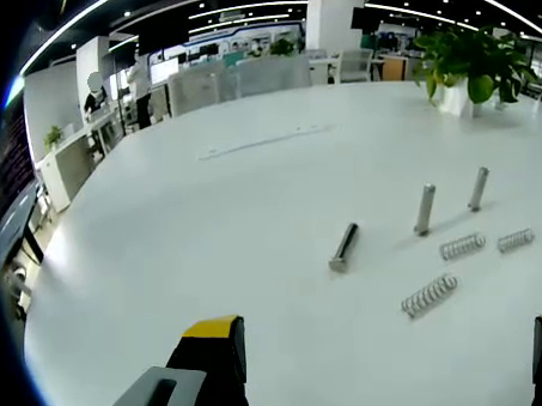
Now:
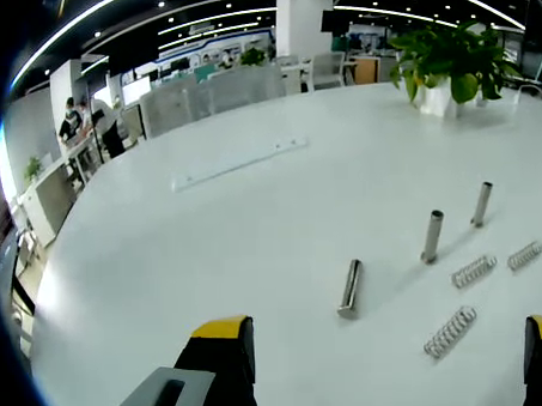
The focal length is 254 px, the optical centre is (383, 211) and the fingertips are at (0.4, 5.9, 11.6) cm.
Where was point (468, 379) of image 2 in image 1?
[442, 341]
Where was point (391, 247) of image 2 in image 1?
[389, 218]
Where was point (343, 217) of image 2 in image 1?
[350, 190]
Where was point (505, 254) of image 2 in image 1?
[495, 236]
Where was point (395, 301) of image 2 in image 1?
[384, 262]
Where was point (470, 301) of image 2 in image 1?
[454, 271]
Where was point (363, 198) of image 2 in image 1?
[370, 177]
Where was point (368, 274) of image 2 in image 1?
[363, 237]
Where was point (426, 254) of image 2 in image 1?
[419, 227]
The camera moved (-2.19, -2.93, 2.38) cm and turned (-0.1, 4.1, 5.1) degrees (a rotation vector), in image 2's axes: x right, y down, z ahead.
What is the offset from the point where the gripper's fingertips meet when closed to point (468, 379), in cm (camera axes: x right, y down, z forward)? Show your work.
Match in image 1: (442, 341)
Lens distortion: too large to triangulate
Depth by eye ≈ 15.1 cm
Right of the camera ≈ 6.3 cm
Down from the camera ≈ 12.4 cm
Offset = (right, down, depth) - fingertips = (6.3, 12.4, 15.1) - (0.4, 5.9, 11.6) = (5.9, 6.5, 3.5) cm
Would the fingertips close on that exact spot? no
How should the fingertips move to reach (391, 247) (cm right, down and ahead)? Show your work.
Match in image 1: (389, 218)
Lens distortion: small
With the camera's turn undone = (389, 218) rotated by (0.1, -4.1, -5.1) degrees = (371, 218)
Shift in y = 218 - 247 = -29 px
Pixels from centre = 218 - 211 = 7 px
Depth = (focal length × move down - pixels from centre × move ahead) / shift = (254 × (-2.93) - 7 × 2.38) / (-29) = (-744.22 - 16.66) / (-29) = -760.88 / (-29) = 26.2 cm
Right of the camera = (x - centre x) × depth / focal length = (391 - 383) × 26.2 / 254 = 0.8 cm
Down from the camera = (y - centre y) × depth / focal length = (247 - 211) × 26.2 / 254 = 3.7 cm
Offset = (right, down, depth) - fingertips = (0.8, 3.7, 26.2) - (0.4, 5.9, 11.6) = (0.4, -2.2, 14.6) cm
Would the fingertips close on that exact spot? no
